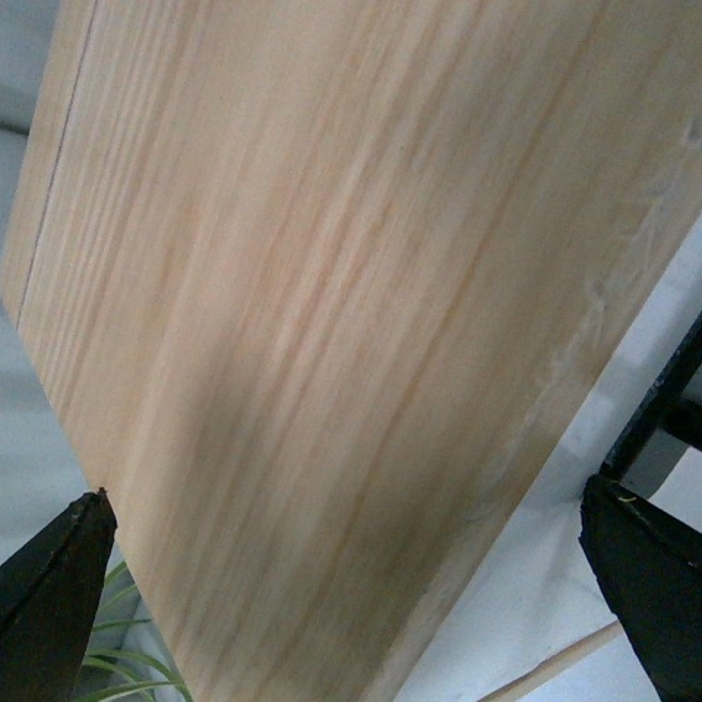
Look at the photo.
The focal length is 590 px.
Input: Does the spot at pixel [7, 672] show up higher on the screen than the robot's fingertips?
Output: No.
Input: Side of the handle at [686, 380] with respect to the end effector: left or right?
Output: Should be right.
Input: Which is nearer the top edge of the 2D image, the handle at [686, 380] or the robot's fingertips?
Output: The handle at [686, 380] is closer to the top edge than the robot's fingertips.
